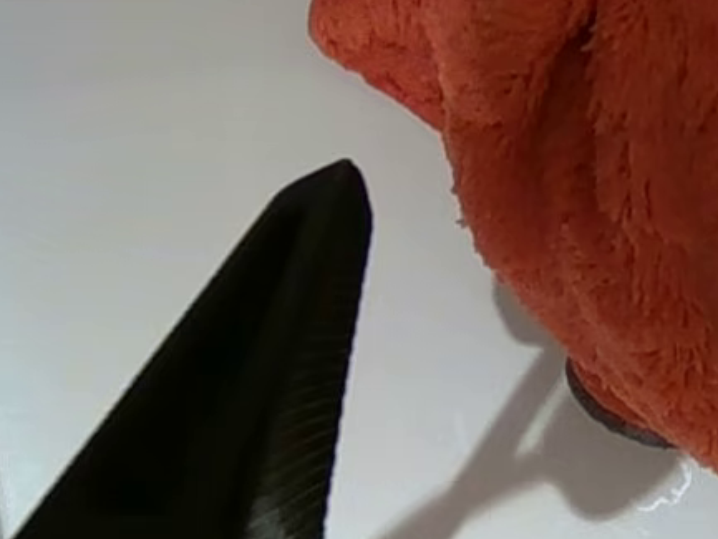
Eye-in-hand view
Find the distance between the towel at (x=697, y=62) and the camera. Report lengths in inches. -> 5.6
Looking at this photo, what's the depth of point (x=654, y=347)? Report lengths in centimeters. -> 14.7
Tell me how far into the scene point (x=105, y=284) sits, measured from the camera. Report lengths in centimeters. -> 23.8
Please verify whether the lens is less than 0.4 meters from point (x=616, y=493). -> Yes.
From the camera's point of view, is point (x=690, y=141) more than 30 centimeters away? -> No.
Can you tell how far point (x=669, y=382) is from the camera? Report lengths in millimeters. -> 150
